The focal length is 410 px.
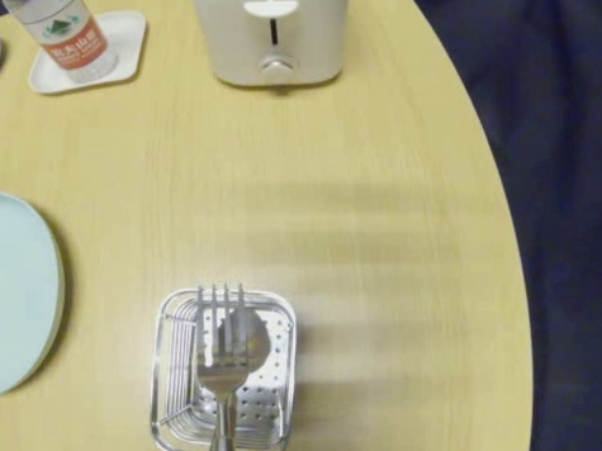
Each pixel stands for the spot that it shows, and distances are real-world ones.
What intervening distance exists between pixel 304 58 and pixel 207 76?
11.4 cm

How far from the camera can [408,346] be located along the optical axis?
29.2cm

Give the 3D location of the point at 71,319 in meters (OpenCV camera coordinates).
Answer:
(-0.186, 0.085, 0.286)

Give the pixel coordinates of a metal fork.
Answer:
[219, 364]

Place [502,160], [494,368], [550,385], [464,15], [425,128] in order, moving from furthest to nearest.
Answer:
[502,160] → [464,15] → [550,385] → [425,128] → [494,368]

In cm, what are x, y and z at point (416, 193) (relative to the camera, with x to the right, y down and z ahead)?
(10.0, -3.4, 34.3)

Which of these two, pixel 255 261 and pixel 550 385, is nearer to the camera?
pixel 255 261

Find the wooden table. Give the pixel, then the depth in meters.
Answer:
[327, 196], 0.337 meters

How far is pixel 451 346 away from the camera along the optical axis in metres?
0.293

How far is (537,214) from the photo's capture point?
743 millimetres

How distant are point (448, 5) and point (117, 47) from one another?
663mm

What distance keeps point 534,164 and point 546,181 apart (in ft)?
0.182

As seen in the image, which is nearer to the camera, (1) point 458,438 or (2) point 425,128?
(1) point 458,438

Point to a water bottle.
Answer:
(52, 13)

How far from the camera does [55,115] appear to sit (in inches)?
14.42

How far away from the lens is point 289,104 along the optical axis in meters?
0.374

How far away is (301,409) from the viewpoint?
0.269 metres

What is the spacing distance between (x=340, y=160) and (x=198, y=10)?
0.616ft

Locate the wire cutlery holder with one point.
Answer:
[172,412]

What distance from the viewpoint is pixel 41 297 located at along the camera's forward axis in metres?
0.286

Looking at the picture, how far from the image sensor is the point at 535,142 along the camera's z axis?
29.42 inches
